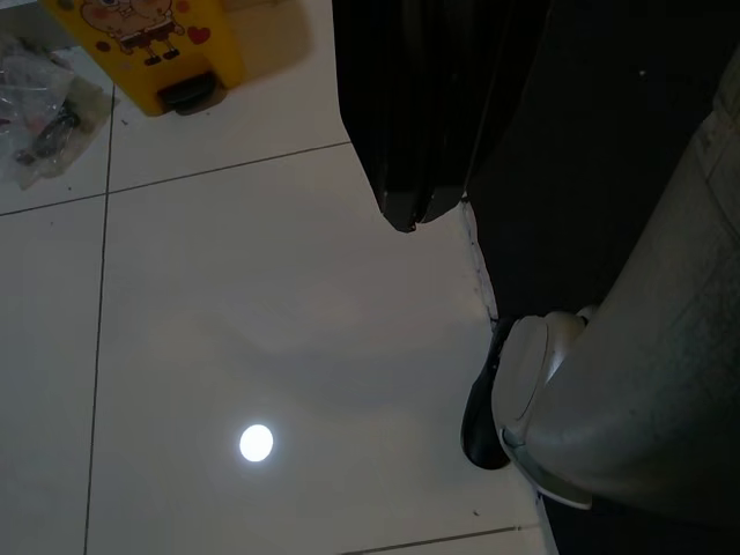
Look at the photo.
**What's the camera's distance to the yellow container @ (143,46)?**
60 centimetres.

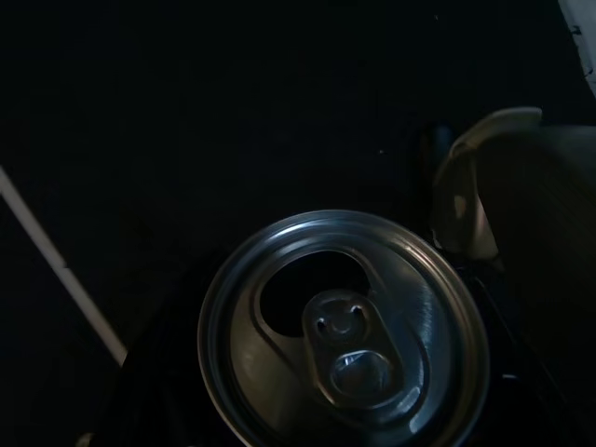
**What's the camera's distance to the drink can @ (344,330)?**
7 centimetres.

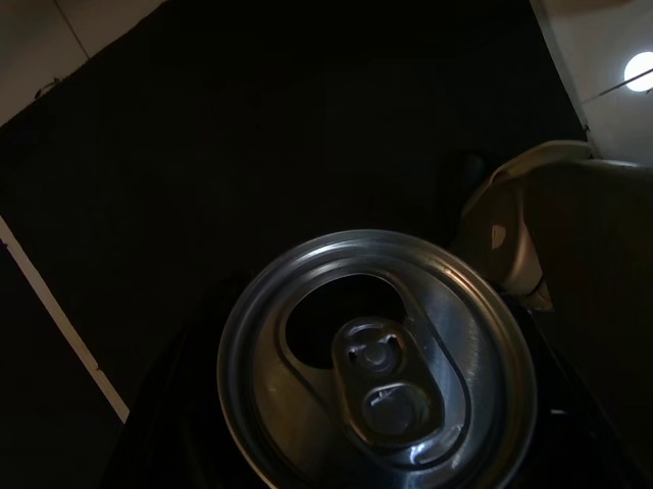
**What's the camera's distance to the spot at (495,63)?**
53 centimetres.

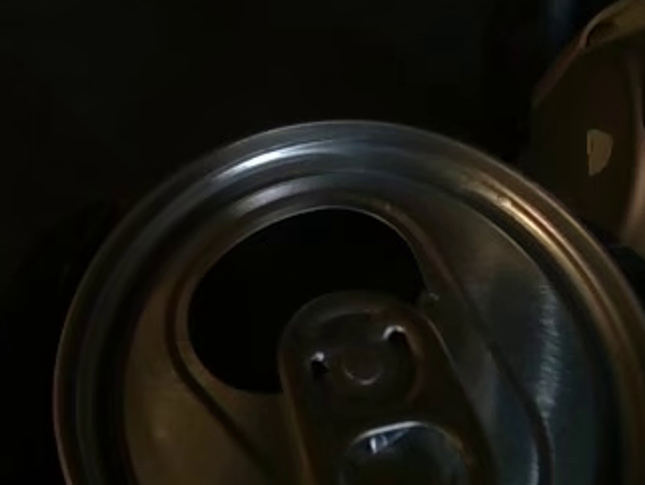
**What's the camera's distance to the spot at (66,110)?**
62 centimetres.

